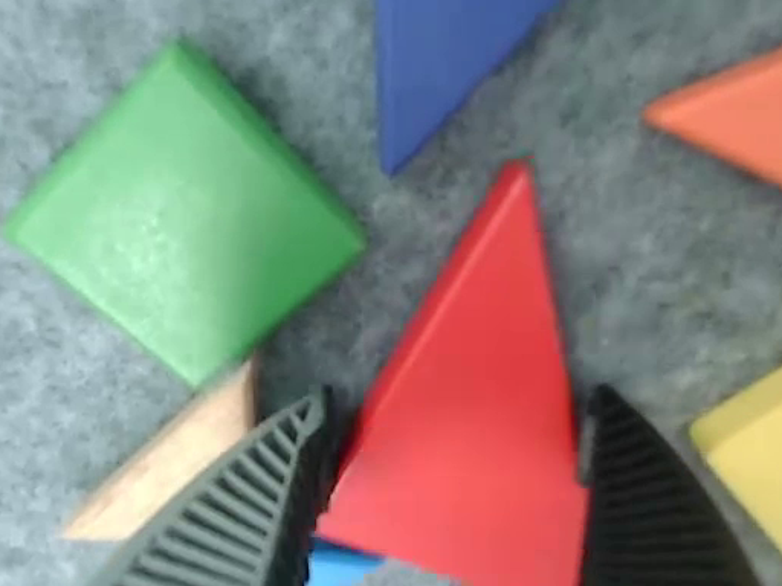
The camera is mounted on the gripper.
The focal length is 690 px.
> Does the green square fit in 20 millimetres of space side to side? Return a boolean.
false
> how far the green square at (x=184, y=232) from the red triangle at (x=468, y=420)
About 51 millimetres, straight-line.
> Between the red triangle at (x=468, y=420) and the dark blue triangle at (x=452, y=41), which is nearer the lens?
I'd say the dark blue triangle.
